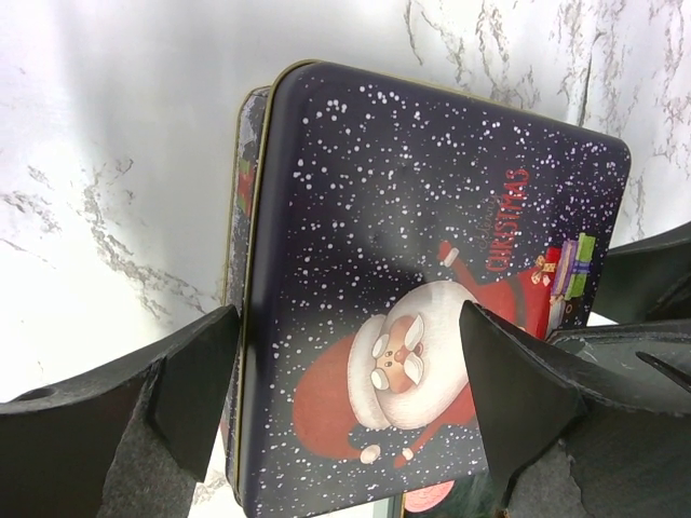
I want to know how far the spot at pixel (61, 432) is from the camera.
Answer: 61 mm
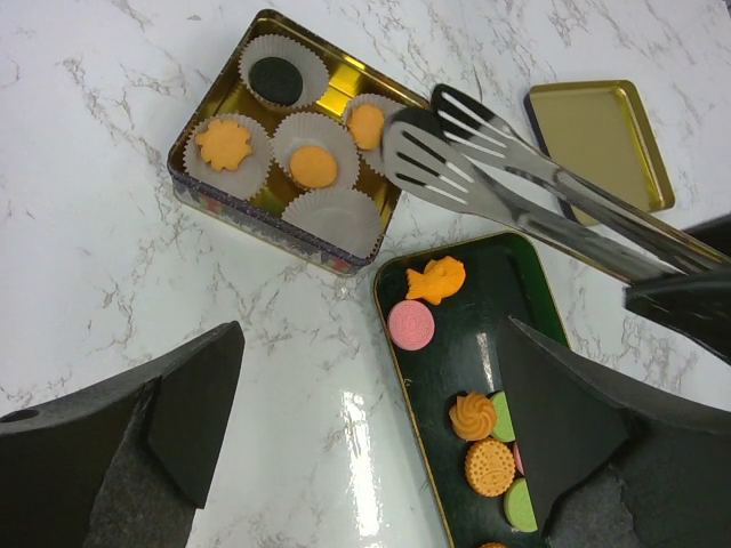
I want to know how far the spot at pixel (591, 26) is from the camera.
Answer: 591 mm
